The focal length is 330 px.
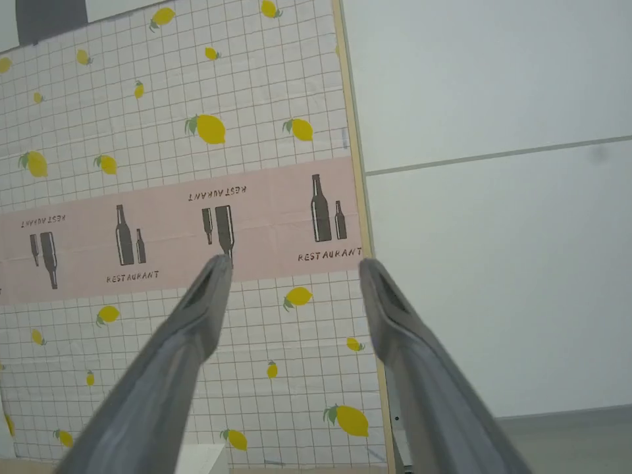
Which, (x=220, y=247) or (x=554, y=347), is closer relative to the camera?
(x=220, y=247)

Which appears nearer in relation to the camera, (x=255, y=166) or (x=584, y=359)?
(x=255, y=166)

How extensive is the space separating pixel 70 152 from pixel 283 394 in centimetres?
95.9

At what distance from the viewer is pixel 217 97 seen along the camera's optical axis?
89.4 cm

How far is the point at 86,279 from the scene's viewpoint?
0.928 metres

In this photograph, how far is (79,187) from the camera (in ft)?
3.015

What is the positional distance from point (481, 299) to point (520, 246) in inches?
7.41

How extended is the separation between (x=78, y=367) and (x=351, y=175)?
1013 mm

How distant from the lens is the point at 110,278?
92.3 centimetres

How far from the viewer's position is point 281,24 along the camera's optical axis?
882 mm

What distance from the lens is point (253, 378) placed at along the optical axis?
90.0 cm

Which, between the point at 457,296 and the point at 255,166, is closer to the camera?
the point at 255,166

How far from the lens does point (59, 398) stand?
0.950 m

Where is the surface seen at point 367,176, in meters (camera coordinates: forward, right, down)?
(1.022, 0.156, -0.187)

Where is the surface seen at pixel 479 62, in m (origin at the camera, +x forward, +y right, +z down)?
(0.982, 0.475, -0.507)

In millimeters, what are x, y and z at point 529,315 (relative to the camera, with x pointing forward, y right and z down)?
(1002, 620, 229)

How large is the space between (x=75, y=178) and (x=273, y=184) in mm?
618

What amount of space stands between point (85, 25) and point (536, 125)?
4.526ft

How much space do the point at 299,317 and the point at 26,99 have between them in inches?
43.26

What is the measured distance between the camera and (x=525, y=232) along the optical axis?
99.7 centimetres

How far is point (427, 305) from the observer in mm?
1020
